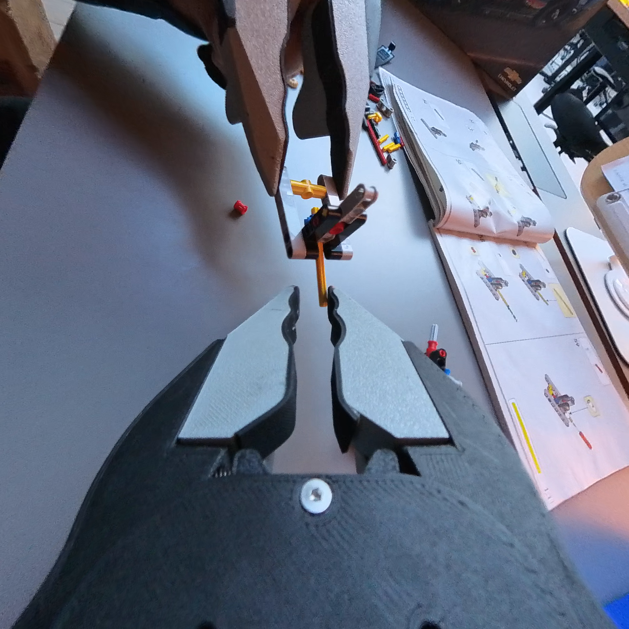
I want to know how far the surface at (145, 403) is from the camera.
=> 137 mm from the camera.
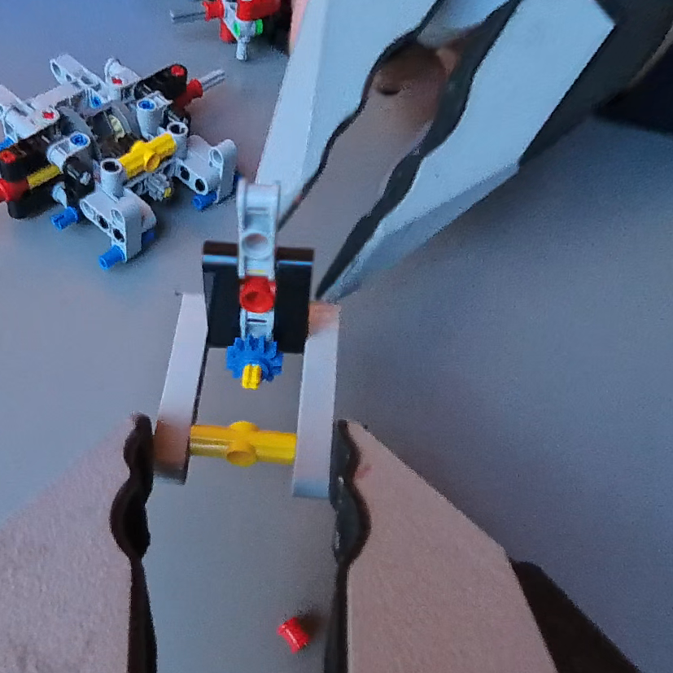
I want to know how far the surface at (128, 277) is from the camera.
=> 242 mm from the camera.
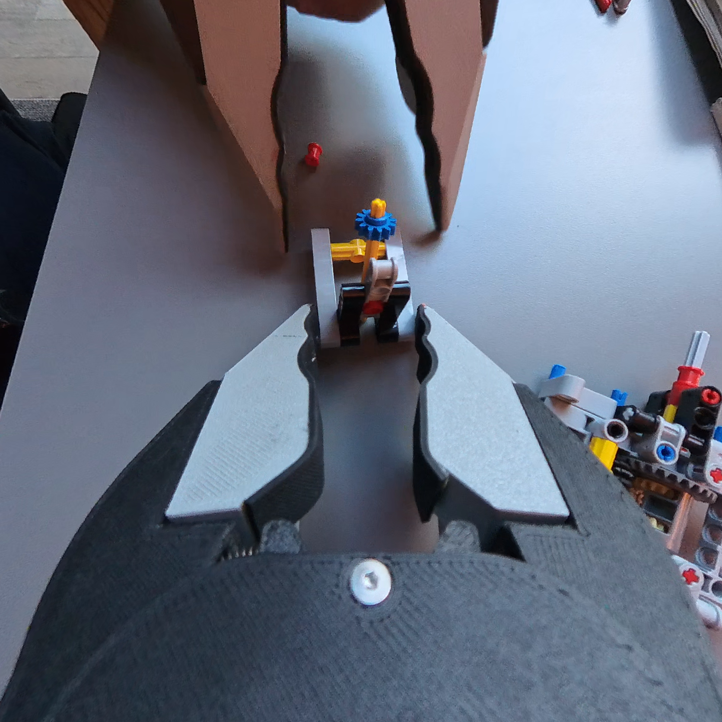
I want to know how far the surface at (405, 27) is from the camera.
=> 104 mm from the camera.
